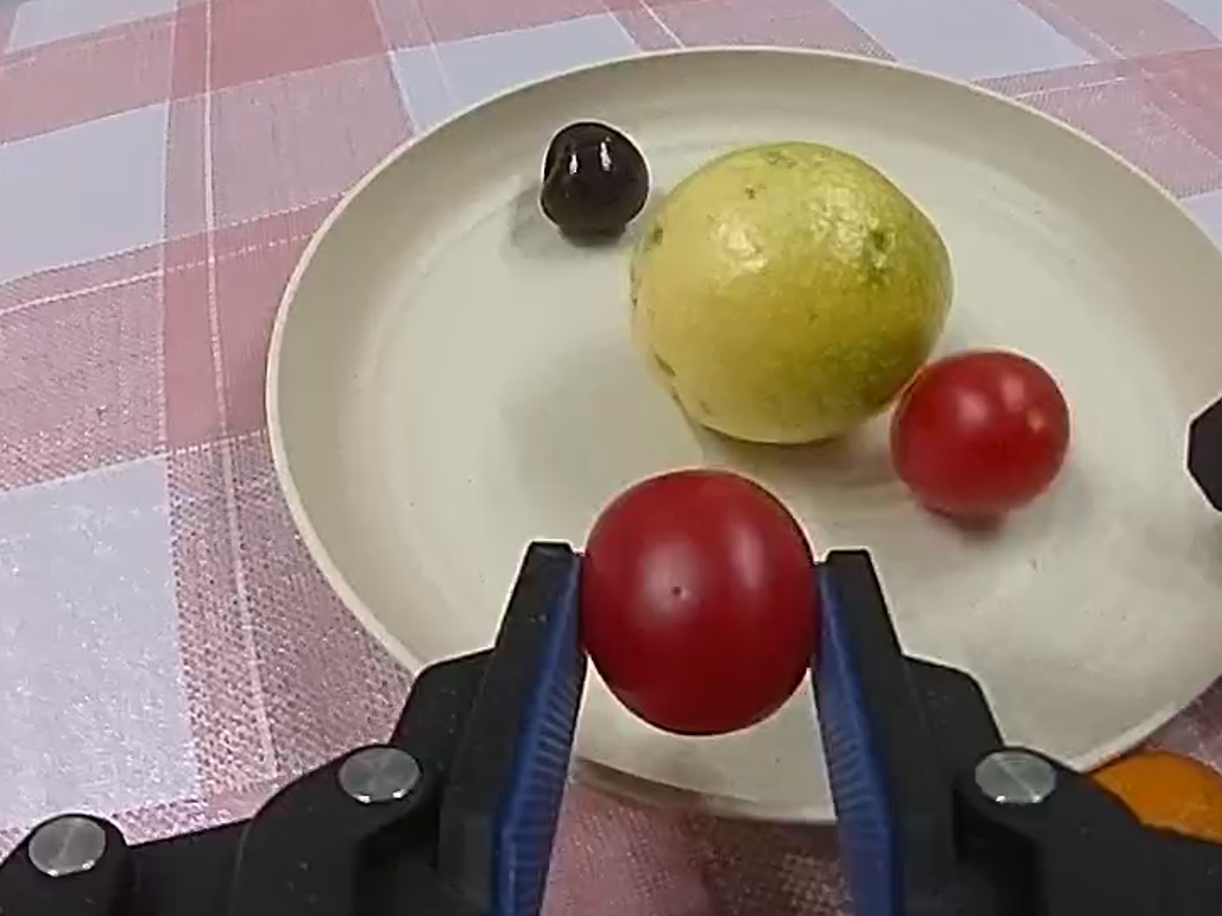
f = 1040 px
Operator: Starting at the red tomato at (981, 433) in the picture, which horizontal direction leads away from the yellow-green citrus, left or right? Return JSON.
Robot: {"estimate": "right"}
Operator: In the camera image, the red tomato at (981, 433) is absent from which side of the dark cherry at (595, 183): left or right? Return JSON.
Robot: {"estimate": "left"}
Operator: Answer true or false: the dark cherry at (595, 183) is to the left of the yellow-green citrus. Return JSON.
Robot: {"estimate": "true"}
